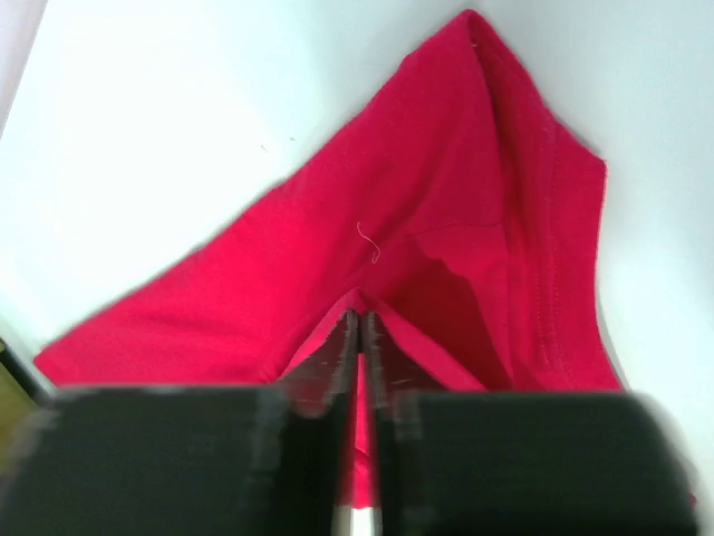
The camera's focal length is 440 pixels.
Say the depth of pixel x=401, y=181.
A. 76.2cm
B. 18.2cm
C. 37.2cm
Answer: B
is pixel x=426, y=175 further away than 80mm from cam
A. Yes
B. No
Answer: A
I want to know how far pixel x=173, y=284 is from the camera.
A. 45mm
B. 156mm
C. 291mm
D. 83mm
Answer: C
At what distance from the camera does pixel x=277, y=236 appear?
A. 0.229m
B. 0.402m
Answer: A
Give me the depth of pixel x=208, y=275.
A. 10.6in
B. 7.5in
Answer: A
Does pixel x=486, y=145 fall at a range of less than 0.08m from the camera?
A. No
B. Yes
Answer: A
